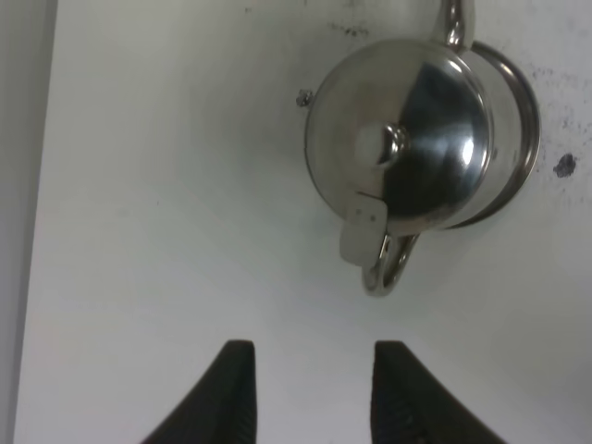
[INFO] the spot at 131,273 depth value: 43.1 centimeters
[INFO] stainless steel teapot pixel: 406,138
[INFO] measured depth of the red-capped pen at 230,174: red-capped pen not found
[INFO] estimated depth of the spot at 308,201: 35.3 centimeters
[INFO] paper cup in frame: no
